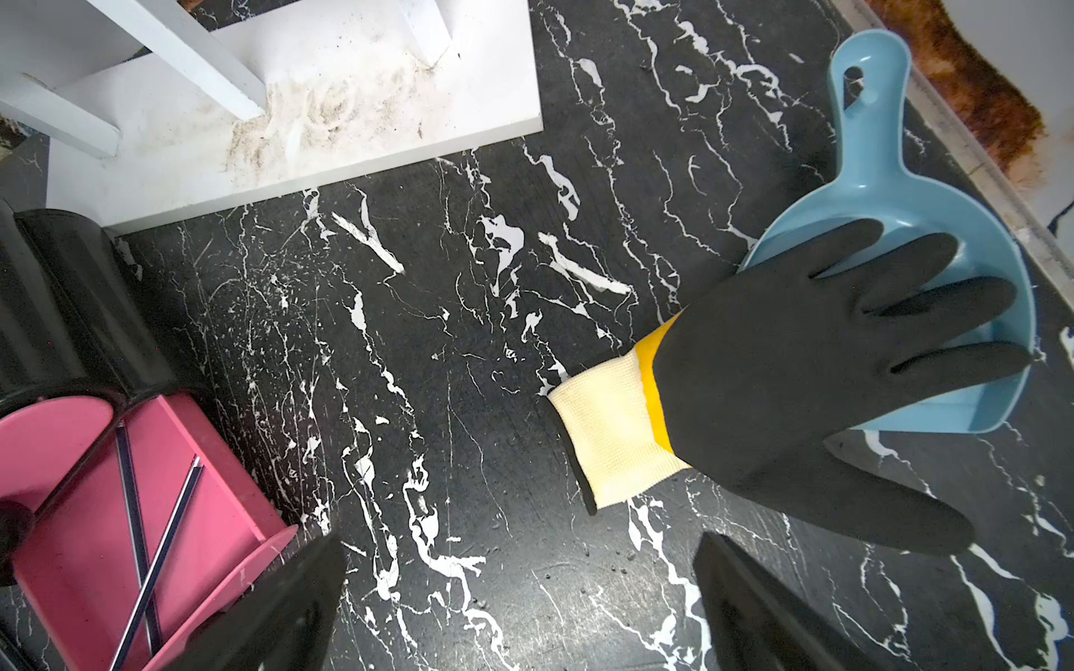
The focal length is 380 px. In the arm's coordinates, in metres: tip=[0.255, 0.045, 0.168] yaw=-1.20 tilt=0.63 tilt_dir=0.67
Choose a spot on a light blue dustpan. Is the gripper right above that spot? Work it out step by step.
Light blue dustpan: pixel (884, 186)
Going straight down, the gripper lands at: (572, 459)
Error right in the image ≈ 0.175 m
Error up in the image ≈ 0.147 m
Image right, in the arm's axes = (cos(yaw), sin(yaw)) = (cos(-1.20), sin(-1.20)) = (0.362, -0.932)
Image up, in the arm's axes = (-sin(yaw), cos(yaw)) = (0.932, 0.362)
Move = error right × image right + error up × image up = 0.175 × (0.362, -0.932) + 0.147 × (0.932, 0.362) = (0.200, -0.110) m
Target = tip + move = (0.255, 0.045) + (0.200, -0.110) = (0.455, -0.065) m
Distance to move = √(0.200² + (-0.110)²) = 0.228 m
Lined up (within 0.02 m)? 0.228 ≥ 0.02, so no
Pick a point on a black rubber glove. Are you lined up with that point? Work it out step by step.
Black rubber glove: pixel (784, 378)
Going straight down, the gripper lands at: (572, 459)
Error right in the image ≈ 0.116 m
Error up in the image ≈ 0.047 m
Image right, in the arm's axes = (cos(yaw), sin(yaw)) = (cos(-1.20), sin(-1.20)) = (0.362, -0.932)
Image up, in the arm's axes = (-sin(yaw), cos(yaw)) = (0.932, 0.362)
Move = error right × image right + error up × image up = 0.116 × (0.362, -0.932) + 0.047 × (0.932, 0.362) = (0.086, -0.091) m
Target = tip + move = (0.255, 0.045) + (0.086, -0.091) = (0.341, -0.046) m
Distance to move = √(0.086² + (-0.091)²) = 0.125 m
Lined up (within 0.02 m)? 0.125 ≥ 0.02, so no
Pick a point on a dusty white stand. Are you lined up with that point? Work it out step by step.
Dusty white stand: pixel (325, 116)
Going straight down, the gripper lands at: (572, 459)
Error right in the image ≈ -0.193 m
Error up in the image ≈ 0.243 m
Image right, in the arm's axes = (cos(yaw), sin(yaw)) = (cos(-1.20), sin(-1.20)) = (0.362, -0.932)
Image up, in the arm's axes = (-sin(yaw), cos(yaw)) = (0.932, 0.362)
Move = error right × image right + error up × image up = -0.193 × (0.362, -0.932) + 0.243 × (0.932, 0.362) = (0.157, 0.268) m
Target = tip + move = (0.255, 0.045) + (0.157, 0.268) = (0.412, 0.313) m
Distance to move = √(0.157² + 0.268²) = 0.311 m
Lined up (within 0.02 m)? 0.311 ≥ 0.02, so no
